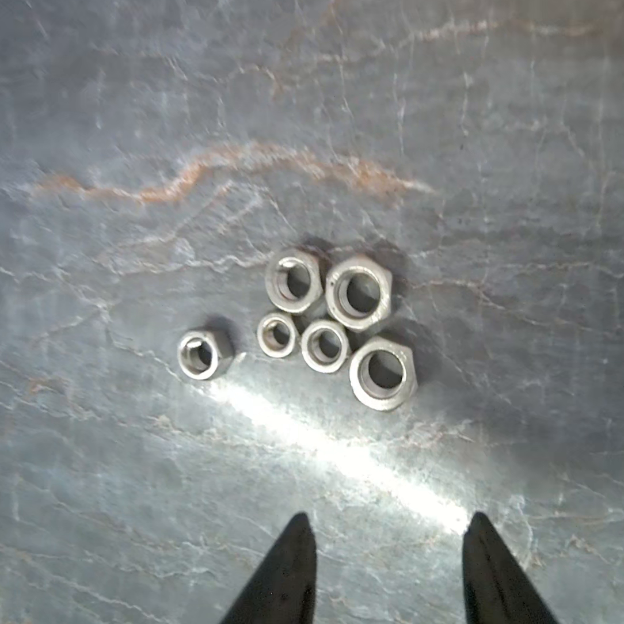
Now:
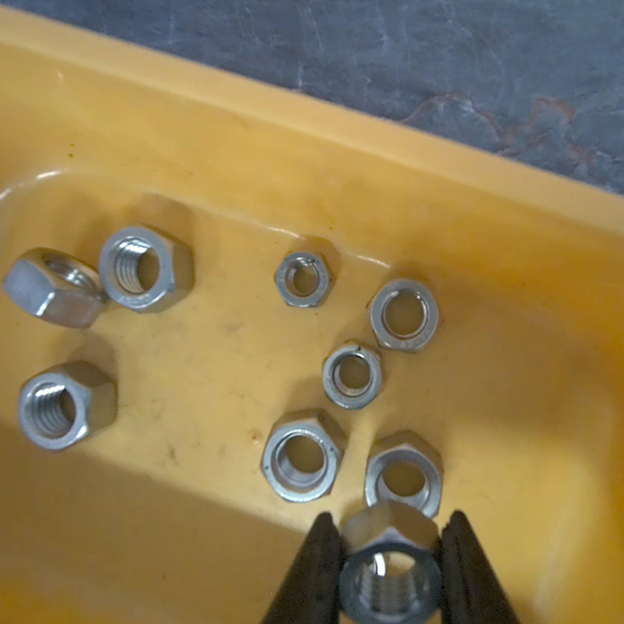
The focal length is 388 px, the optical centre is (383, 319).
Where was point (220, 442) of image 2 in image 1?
out of view
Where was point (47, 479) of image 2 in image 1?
out of view
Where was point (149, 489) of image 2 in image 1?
out of view
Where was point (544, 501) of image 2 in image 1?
out of view
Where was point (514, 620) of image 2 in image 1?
on the gripper
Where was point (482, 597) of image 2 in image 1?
on the gripper
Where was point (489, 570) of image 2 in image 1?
on the gripper
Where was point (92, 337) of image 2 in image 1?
out of view
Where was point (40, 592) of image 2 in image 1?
out of view
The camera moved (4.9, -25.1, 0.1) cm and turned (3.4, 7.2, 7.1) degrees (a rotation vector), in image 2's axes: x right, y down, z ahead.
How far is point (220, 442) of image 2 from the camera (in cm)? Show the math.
In image 1: out of view, so can't triangulate
Depth ≈ 12.9 cm
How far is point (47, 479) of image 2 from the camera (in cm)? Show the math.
In image 1: out of view, so can't triangulate
Depth ≈ 13.4 cm
